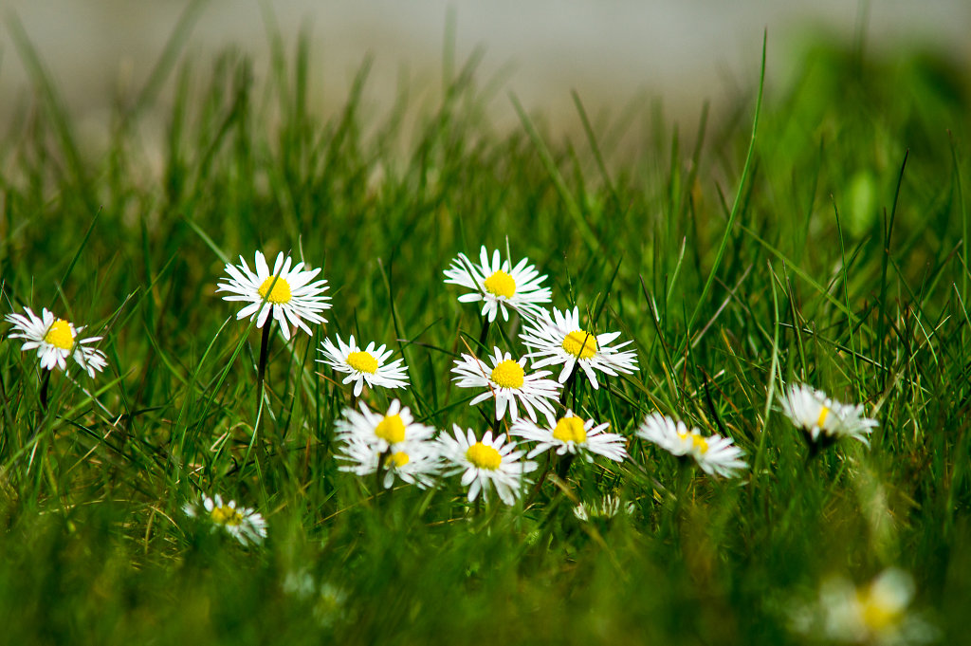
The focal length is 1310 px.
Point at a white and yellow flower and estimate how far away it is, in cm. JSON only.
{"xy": [572, 438], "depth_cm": 26.1}
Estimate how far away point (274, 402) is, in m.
0.31
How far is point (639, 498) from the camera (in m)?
0.28
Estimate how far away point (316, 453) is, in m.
0.28
